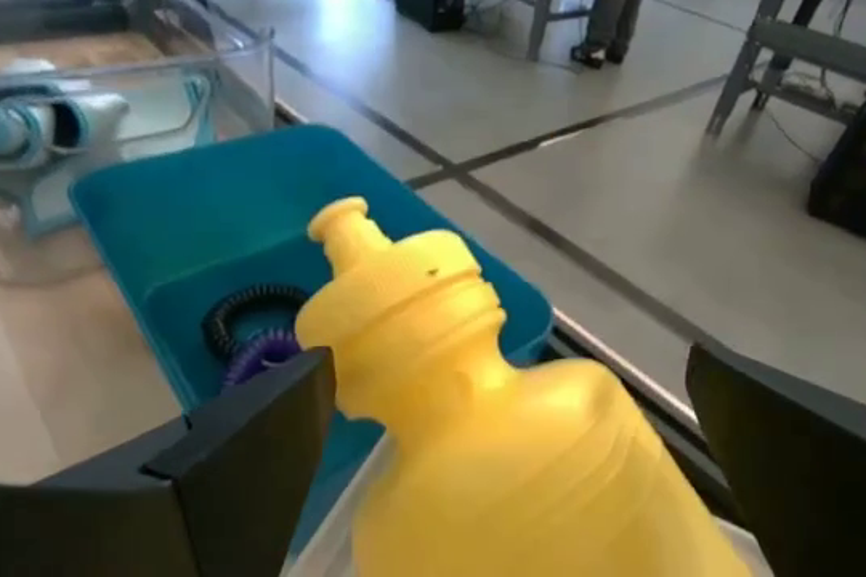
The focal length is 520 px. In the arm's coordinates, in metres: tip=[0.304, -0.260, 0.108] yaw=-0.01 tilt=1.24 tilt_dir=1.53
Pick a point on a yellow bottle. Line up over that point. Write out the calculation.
Yellow bottle: pixel (531, 488)
Where the gripper would land: (523, 378)
Error right in the image ~ 0.000 m
Error up in the image ~ -0.023 m
Image right, in the arm's axes = (cos(yaw), sin(yaw)) = (cos(-0.01), sin(-0.01)) = (1.000, -0.010)
Image up, in the arm's axes = (-sin(yaw), cos(yaw)) = (0.010, 1.000)
Move = error right * image right + error up * image up = 0.000 * (1.000, -0.010) + (-0.023) * (0.010, 1.000) = (0.000, -0.023) m
Goal = tip + move = (0.304, -0.260) + (0.000, -0.023) = (0.304, -0.283) m
Length of the move = sqrt(0.000**2 + (-0.023)**2) = 0.023 m
Already lined up (within 0.02 m)? 0.023 >= 0.02, so no
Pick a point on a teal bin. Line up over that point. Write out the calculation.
Teal bin: pixel (196, 215)
Where the gripper would land: (523, 378)
Error right in the image ~ -0.152 m
Error up in the image ~ 0.163 m
Image right, in the arm's axes = (cos(yaw), sin(yaw)) = (cos(-0.01), sin(-0.01)) = (1.000, -0.010)
Image up, in the arm's axes = (-sin(yaw), cos(yaw)) = (0.010, 1.000)
Move = error right * image right + error up * image up = -0.152 * (1.000, -0.010) + 0.163 * (0.010, 1.000) = (-0.150, 0.165) m
Goal = tip + move = (0.304, -0.260) + (-0.150, 0.165) = (0.154, -0.095) m
Length of the move = sqrt((-0.150)**2 + 0.165**2) = 0.223 m
Already lined up (within 0.02 m)? 0.223 >= 0.02, so no
